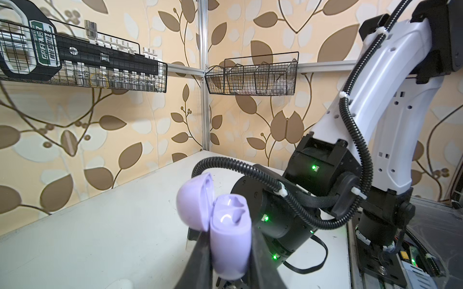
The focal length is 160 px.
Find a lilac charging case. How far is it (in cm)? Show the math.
Location: (222, 217)
Edges: (192, 178), (248, 261)
Apparent size = √((248 − 192)² + (261 − 178)²) = 100 px
True size ≈ 4.6 cm
Distance = focal length × true size / apparent size = 160 × 4.6 / 100 = 7.4 cm
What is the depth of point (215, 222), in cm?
7.6
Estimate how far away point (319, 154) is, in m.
0.21
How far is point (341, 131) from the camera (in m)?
0.20
